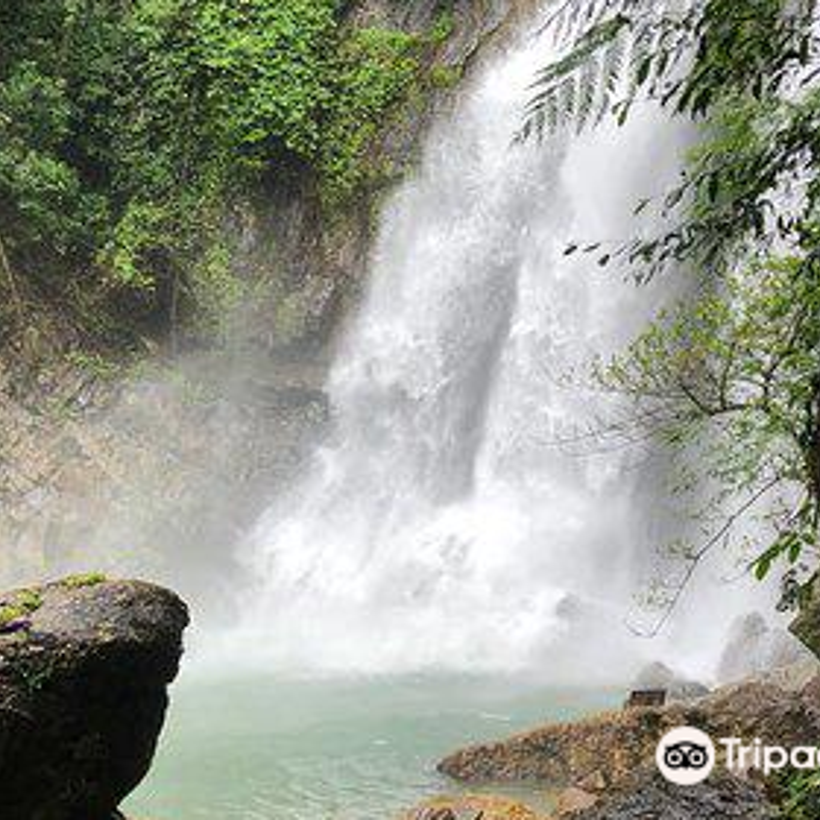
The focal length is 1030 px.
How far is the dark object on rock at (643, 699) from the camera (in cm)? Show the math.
Endpoints: (626, 699), (667, 696)
True size ≈ 36.6 cm
Apparent size = √((667 - 626)² + (699 - 696)²) = 41 px
Distance = focal length × true size / apparent size = 1030 × 36.6 / 41 = 919.5 cm
